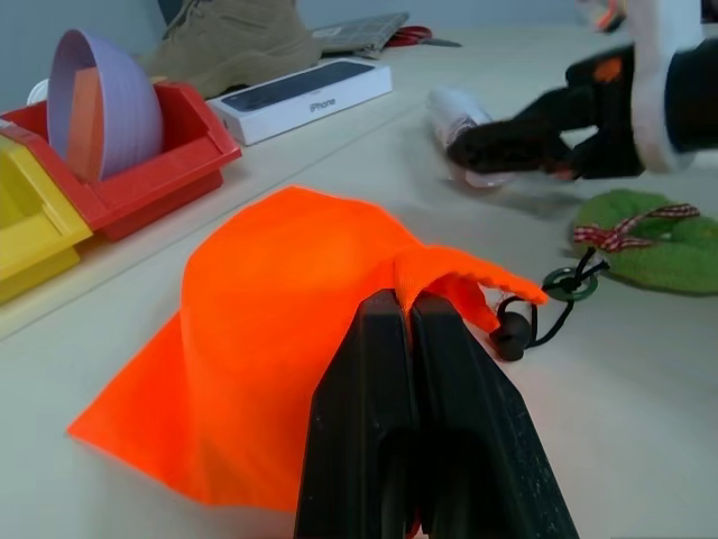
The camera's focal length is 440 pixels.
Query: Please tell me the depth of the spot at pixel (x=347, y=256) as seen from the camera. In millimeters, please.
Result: 166
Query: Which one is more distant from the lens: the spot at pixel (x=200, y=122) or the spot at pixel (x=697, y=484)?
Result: spot at pixel (x=200, y=122)
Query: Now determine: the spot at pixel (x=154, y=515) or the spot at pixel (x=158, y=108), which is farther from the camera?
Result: spot at pixel (x=158, y=108)
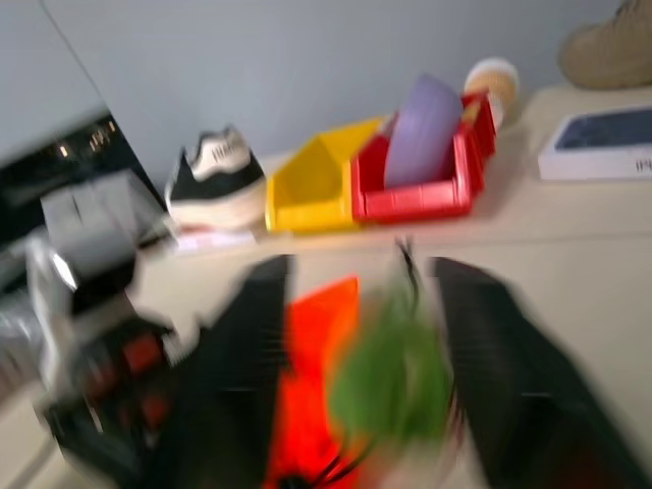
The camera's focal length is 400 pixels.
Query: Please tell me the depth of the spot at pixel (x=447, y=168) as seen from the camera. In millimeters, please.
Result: 398
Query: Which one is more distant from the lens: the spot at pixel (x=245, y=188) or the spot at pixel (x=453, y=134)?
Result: spot at pixel (x=245, y=188)
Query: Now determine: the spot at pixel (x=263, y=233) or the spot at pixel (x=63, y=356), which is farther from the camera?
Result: spot at pixel (x=263, y=233)
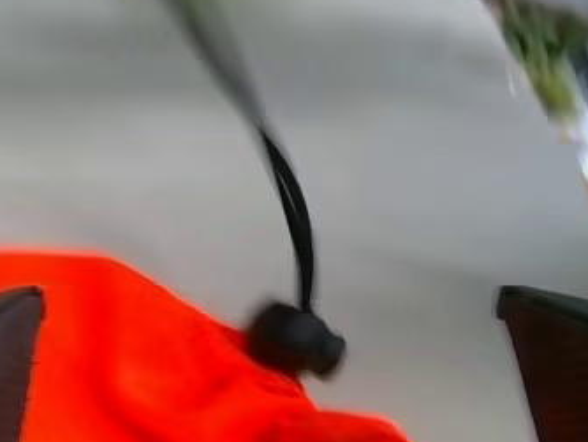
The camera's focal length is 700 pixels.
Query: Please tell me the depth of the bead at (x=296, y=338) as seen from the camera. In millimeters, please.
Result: 168
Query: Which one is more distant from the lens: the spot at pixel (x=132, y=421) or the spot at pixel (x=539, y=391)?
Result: spot at pixel (x=132, y=421)
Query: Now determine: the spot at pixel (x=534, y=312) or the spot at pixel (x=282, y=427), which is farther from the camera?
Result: spot at pixel (x=282, y=427)
